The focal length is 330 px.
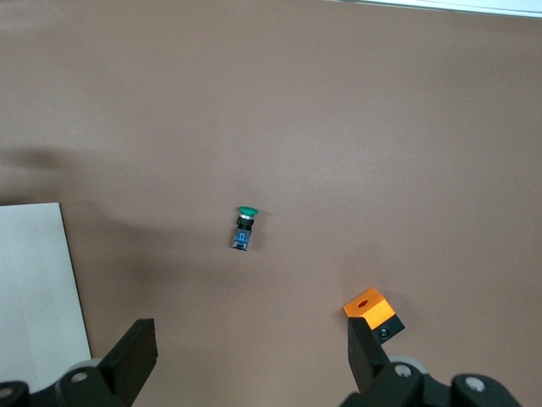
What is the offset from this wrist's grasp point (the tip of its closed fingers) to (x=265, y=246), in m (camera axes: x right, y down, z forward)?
(-0.004, 0.021, 0.477)

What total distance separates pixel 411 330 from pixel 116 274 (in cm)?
59.5

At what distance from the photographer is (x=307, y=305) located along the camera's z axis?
0.646 m

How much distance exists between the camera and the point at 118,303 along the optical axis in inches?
25.60

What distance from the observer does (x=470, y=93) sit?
0.620 meters

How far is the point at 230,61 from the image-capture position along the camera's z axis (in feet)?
2.044

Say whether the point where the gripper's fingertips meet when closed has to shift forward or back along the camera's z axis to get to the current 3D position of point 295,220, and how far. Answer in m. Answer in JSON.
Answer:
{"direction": "forward", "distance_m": 0.474}

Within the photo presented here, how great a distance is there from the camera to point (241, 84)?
625mm

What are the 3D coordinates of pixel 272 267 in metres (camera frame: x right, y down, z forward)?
(-0.001, 0.123, 0.643)

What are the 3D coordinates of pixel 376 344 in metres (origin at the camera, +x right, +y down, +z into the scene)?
(0.039, 0.053, 0.123)

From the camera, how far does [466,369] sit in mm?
649

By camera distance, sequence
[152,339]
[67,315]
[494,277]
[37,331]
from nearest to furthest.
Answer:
[152,339]
[37,331]
[67,315]
[494,277]

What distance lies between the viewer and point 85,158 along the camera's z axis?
25.07 inches

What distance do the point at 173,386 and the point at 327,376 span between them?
312 mm

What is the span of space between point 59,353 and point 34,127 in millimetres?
425

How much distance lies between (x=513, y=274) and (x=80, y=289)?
85.6 cm

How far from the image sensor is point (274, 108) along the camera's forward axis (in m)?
0.626

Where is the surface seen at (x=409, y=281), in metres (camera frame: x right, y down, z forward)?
(0.268, 0.150, 0.641)

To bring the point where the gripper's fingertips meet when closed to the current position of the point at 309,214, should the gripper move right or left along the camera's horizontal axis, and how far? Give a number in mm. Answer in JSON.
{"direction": "right", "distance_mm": 82}

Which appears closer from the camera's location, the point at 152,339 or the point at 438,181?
the point at 152,339

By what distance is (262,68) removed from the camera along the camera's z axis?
24.52 inches

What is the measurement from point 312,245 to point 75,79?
562 mm

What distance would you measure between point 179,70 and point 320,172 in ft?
1.096

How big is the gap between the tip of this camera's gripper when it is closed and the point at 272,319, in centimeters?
51.3

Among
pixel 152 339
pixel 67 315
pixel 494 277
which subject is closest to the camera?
pixel 152 339

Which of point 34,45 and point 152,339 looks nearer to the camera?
point 152,339
